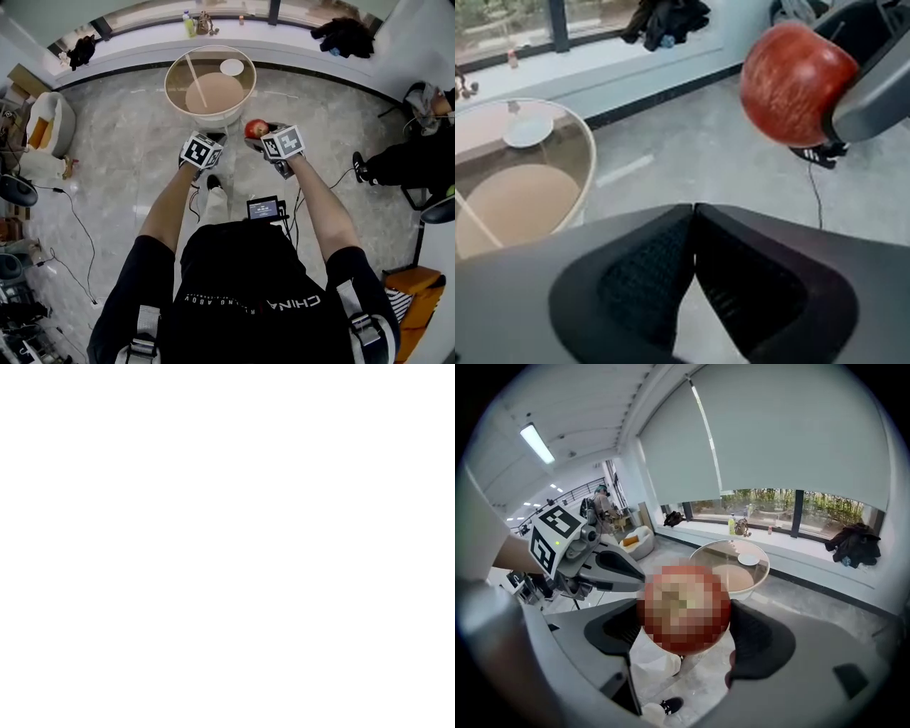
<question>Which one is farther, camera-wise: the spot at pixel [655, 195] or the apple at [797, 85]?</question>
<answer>Checking the spot at pixel [655, 195] against the apple at [797, 85], the farther from the camera turns out to be the spot at pixel [655, 195].</answer>
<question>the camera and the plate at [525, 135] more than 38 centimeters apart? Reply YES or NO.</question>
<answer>YES.</answer>
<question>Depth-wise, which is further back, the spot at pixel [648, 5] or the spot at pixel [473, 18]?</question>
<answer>When the spot at pixel [648, 5] and the spot at pixel [473, 18] are compared by camera distance, the farther is the spot at pixel [648, 5].</answer>
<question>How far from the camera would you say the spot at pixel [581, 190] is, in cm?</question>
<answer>Looking through the camera, the spot at pixel [581, 190] is about 62 centimeters away.</answer>
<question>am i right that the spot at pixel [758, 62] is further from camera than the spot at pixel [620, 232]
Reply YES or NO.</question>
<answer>YES.</answer>
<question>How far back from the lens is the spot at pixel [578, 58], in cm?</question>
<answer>The range from the camera to the spot at pixel [578, 58] is 119 centimeters.</answer>
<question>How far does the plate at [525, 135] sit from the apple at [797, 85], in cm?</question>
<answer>The 3D distance between the apple at [797, 85] and the plate at [525, 135] comes to 80 centimeters.</answer>
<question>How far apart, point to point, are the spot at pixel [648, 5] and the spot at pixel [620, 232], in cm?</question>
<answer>As the crow flies, the spot at pixel [648, 5] to the spot at pixel [620, 232] is 164 centimeters.</answer>
